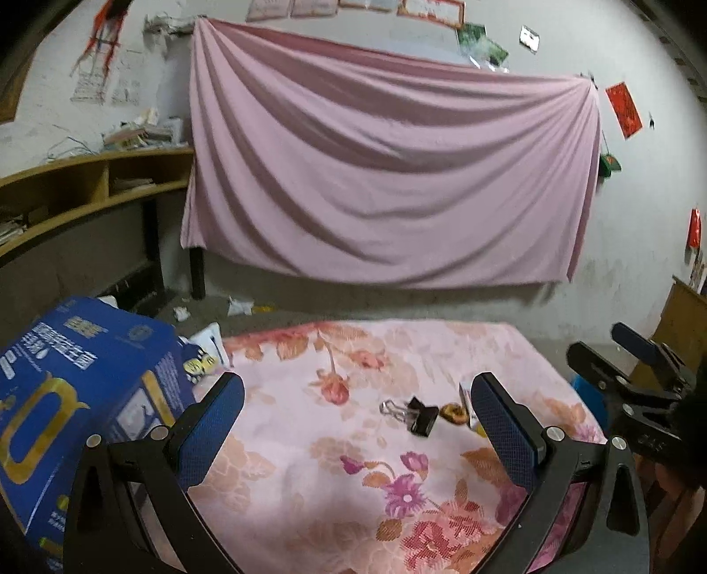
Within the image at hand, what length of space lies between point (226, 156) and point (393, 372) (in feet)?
3.196

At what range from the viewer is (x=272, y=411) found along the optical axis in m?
0.186

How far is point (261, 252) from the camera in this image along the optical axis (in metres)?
1.010

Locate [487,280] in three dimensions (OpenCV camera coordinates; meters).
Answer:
(0.581, -0.072, 1.091)

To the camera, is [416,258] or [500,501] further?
[416,258]

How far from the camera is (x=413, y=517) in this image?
0.120m

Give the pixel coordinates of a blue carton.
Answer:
(84,387)

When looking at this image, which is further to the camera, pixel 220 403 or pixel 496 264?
pixel 496 264

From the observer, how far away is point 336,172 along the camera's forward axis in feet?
3.079

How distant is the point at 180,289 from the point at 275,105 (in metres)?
1.016

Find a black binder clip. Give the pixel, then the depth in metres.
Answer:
[417,417], 0.204 metres

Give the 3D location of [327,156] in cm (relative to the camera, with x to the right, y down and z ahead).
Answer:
(-10.0, -52.6, 91.9)

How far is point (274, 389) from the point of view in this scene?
0.212 meters

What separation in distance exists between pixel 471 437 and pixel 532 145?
121.9cm

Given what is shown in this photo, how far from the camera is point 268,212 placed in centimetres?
94.8

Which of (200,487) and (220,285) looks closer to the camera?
(200,487)

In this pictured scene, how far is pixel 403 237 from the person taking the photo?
1.024m

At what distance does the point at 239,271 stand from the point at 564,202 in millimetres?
1550

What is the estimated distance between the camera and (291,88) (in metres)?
0.778

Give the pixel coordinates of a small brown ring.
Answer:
(455, 413)
